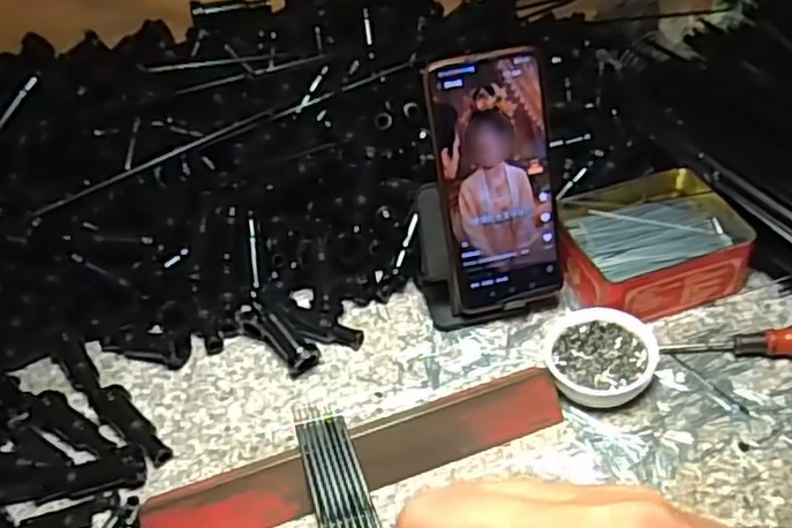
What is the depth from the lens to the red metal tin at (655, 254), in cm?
55.5
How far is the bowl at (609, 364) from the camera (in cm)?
49.9
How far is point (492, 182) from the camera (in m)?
0.497
